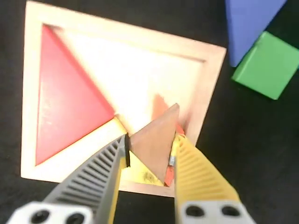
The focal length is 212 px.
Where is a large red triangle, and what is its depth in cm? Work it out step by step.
Pixel: (65, 98)
Edge pixels: (39, 94), (104, 97)
Span in pixels = √((104 − 39)² + (97 − 94)²) = 65 px
True span ≈ 4.2 cm
Depth = focal length × true span ÷ span in pixels = 212 × 4.2 ÷ 65 = 13.7 cm
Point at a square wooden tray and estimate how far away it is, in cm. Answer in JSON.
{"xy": [122, 32], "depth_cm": 13.1}
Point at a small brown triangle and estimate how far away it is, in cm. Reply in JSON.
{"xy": [158, 131], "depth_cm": 12.3}
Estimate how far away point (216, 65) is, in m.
0.14
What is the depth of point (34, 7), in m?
0.12
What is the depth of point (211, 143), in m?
0.16
